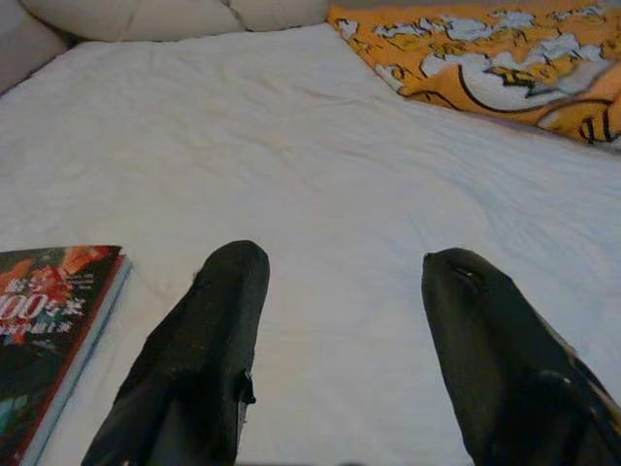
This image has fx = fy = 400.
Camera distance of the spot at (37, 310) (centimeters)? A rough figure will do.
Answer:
The spot at (37, 310) sits about 32 cm away.
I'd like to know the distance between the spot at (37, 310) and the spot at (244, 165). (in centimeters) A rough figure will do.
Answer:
Best guess: 29 cm.
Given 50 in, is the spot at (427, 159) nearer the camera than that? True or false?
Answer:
True
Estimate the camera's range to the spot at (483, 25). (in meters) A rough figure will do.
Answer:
1.01 m from the camera.
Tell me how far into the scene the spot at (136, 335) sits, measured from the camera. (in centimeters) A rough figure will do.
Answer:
About 33 cm.
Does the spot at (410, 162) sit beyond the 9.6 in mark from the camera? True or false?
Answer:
True
